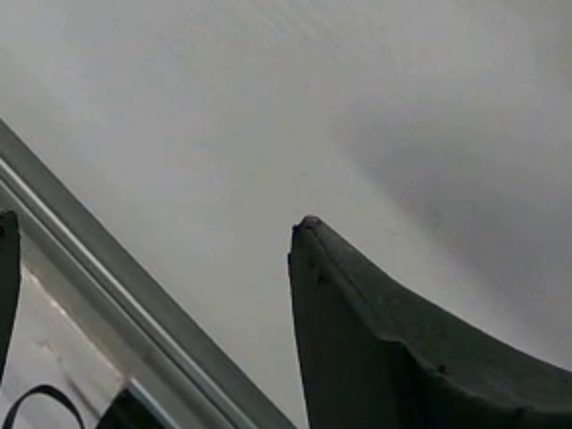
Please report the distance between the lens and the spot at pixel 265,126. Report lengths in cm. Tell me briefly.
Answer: The depth of the spot at pixel 265,126 is 22.5 cm.
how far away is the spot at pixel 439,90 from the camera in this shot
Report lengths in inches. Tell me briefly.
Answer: The camera sees the spot at pixel 439,90 at a depth of 7.3 in.
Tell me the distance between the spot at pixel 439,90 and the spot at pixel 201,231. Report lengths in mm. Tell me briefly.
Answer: Going straight from the spot at pixel 439,90 to the spot at pixel 201,231 covers 109 mm.
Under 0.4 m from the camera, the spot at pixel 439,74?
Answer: Yes.
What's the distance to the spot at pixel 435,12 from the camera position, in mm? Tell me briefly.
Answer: Measured from the camera, the spot at pixel 435,12 is 177 mm away.
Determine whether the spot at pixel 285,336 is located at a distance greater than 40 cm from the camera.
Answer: No.
